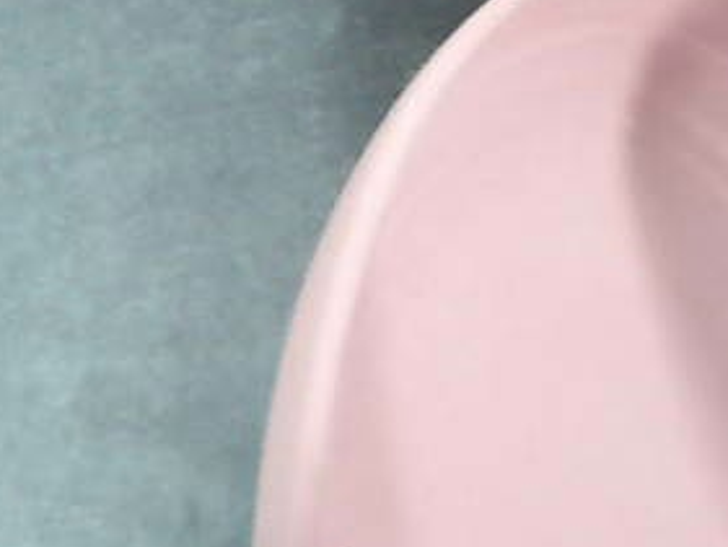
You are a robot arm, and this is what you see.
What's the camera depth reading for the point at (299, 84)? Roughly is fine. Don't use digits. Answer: Thirty centimetres.
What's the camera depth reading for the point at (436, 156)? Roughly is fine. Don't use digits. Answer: Sixteen centimetres.
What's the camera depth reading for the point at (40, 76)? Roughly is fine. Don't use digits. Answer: Thirty-one centimetres.
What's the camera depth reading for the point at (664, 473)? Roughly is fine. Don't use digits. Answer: Twenty centimetres.
